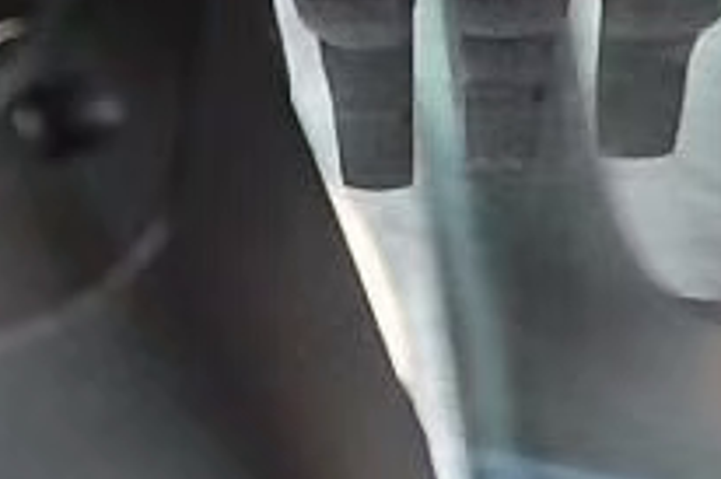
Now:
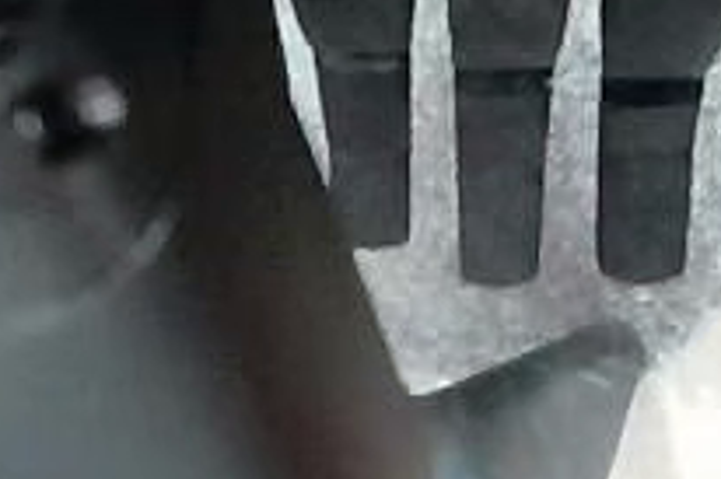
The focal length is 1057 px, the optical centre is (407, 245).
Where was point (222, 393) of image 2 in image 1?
on the gripper
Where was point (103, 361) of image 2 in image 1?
on the gripper
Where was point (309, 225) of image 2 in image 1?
on the gripper
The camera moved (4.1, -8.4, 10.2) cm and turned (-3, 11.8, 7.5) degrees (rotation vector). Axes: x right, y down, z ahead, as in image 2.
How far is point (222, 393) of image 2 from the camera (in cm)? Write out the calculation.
Match in image 1: it moves with the camera, so can't triangulate
Depth ≈ 5.8 cm
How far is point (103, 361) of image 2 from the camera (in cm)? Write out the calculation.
Match in image 1: it moves with the camera, so can't triangulate
Depth ≈ 5.4 cm
